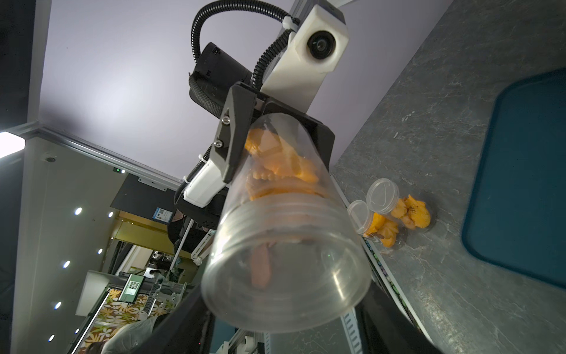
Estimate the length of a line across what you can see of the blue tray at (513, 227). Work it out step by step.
Actual size ≈ 30.1 cm
Opposite edges: (513, 84), (513, 270)
Size in the image = 270 − 84 = 186 px
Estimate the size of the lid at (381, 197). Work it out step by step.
Actual size ≈ 6.3 cm
Opposite edges: (376, 212), (388, 179)
Size in the image = √((388 − 376)² + (212 − 179)²) = 35 px
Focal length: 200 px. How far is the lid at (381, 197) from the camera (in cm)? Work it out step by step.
Depth = focal length × actual size ÷ size in the image = 200 × 6.3 ÷ 35 = 36.0 cm
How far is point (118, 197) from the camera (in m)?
0.780
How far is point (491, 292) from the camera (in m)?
0.288
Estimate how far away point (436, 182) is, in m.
0.416
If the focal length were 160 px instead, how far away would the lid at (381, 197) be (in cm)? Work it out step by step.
Depth = focal length × actual size ÷ size in the image = 160 × 6.3 ÷ 35 = 28.8 cm
